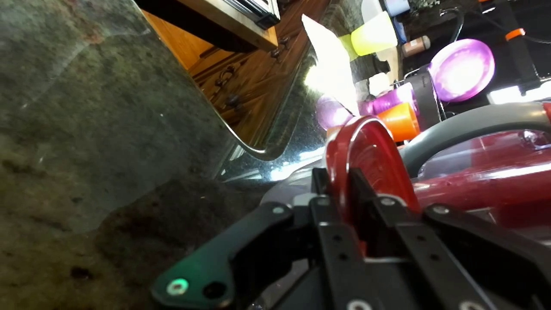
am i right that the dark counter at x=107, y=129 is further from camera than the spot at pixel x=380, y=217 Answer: yep
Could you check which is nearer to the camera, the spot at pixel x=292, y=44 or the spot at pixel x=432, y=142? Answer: the spot at pixel x=432, y=142
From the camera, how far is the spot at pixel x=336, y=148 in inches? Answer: about 6.6 in
